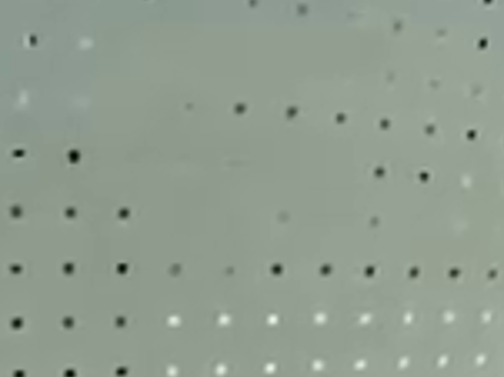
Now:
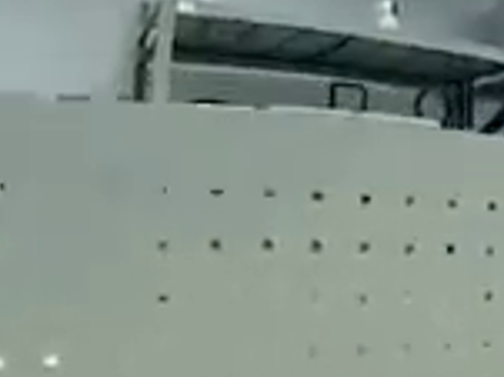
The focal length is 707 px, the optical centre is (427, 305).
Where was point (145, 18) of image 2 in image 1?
out of view
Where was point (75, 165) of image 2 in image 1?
out of view
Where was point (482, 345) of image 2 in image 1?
out of view
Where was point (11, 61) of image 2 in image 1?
out of view
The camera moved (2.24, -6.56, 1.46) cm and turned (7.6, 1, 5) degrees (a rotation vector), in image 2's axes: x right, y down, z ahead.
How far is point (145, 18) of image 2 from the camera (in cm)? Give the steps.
In image 1: out of view, so can't triangulate
Estimated depth ~ 249.5 cm
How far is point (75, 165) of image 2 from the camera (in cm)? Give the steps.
In image 1: out of view, so can't triangulate
Estimated depth ~ 28.0 cm
